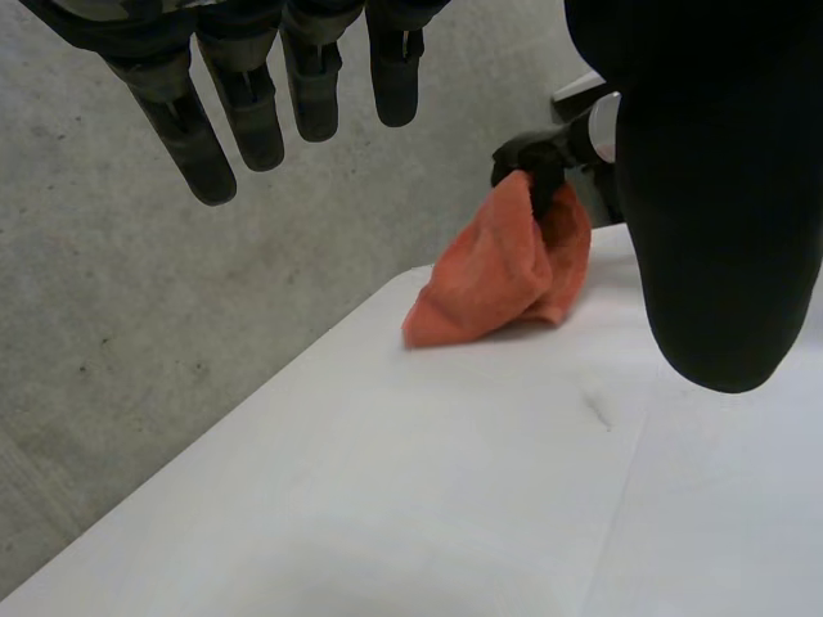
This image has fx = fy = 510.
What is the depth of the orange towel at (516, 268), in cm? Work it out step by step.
Real size ≈ 21.0 cm
Edges: (459, 342), (575, 194)
Size in pixels = √((575 - 459)² + (342 - 194)²) = 188 px
Distance from the camera = focal length · real size / size in pixels = 510 · 21.0 / 188 = 57.0 cm
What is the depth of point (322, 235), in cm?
85.3
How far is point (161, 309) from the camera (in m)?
0.640
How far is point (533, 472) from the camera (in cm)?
34.9
